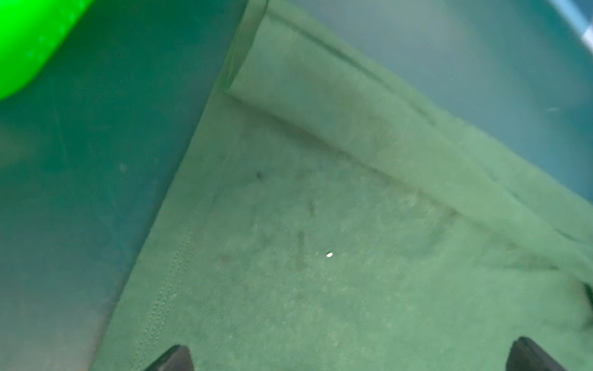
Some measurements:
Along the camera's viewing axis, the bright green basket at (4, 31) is 8.7 centimeters out.
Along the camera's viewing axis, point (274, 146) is 20.0 centimeters out.
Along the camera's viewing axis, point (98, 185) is 17.3 centimeters out.
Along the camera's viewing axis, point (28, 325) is 16.3 centimeters out.
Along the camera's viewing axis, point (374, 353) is 21.2 centimeters out.
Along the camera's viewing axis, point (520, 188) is 27.3 centimeters out.
